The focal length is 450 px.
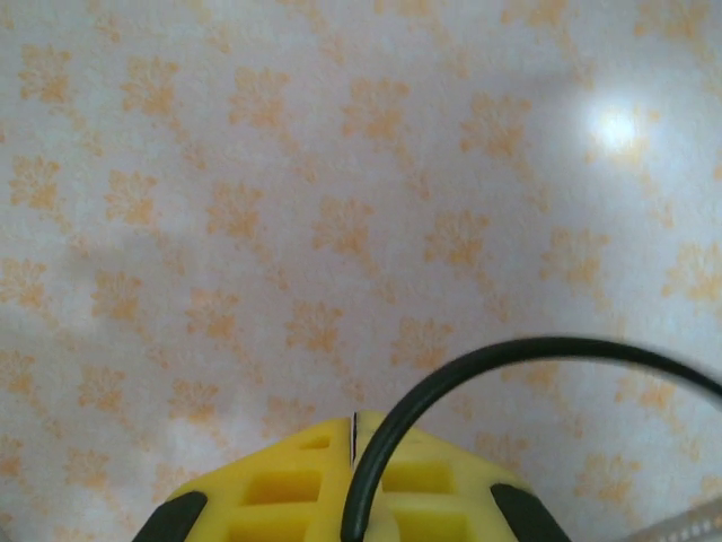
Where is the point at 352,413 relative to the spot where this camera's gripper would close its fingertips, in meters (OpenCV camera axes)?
(-0.004, 0.093, 0.307)

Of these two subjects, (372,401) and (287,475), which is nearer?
(287,475)

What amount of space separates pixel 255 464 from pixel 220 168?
338mm

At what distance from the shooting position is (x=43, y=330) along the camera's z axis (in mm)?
422

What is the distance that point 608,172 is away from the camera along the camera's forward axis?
0.336m

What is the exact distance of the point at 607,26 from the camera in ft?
1.043

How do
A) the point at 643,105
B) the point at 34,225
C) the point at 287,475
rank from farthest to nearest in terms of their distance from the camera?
the point at 34,225
the point at 643,105
the point at 287,475

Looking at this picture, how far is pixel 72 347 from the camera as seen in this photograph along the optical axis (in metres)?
0.422

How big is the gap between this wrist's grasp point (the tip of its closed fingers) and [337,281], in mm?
287

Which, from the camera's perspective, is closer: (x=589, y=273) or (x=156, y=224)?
(x=589, y=273)

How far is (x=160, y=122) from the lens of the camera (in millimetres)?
372

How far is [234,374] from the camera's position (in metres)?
0.407

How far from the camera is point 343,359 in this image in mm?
391

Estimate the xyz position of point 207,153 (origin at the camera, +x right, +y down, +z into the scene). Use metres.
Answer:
(-0.125, -0.100, 0.372)

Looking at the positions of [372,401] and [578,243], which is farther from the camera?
[372,401]

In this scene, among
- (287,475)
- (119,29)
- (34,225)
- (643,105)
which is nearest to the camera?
(287,475)

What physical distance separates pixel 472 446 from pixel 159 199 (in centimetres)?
35.0

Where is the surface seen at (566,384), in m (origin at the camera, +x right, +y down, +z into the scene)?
(0.178, 0.094, 0.371)

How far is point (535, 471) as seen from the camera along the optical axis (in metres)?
0.388

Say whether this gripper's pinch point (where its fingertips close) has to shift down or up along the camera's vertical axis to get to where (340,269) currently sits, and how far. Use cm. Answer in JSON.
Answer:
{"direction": "up", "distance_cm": 3.7}

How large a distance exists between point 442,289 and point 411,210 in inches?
2.78

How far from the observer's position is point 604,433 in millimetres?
374

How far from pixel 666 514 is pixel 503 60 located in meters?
0.402

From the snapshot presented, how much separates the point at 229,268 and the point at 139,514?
0.918 feet

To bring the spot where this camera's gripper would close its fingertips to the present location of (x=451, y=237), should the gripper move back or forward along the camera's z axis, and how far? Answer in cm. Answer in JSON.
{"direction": "forward", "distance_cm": 26.7}

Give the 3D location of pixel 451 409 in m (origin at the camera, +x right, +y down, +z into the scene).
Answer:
(0.084, 0.120, 0.387)

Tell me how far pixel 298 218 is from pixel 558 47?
237 millimetres
